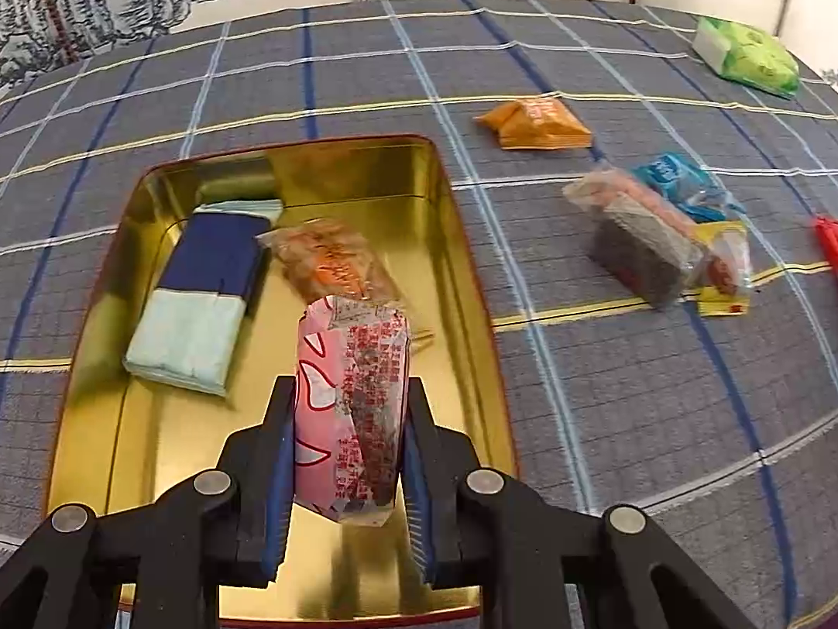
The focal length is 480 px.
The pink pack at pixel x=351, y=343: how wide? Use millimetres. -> 23 mm
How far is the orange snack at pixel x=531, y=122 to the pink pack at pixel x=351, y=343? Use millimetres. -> 269 mm
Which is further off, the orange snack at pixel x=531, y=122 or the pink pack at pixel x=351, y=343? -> the orange snack
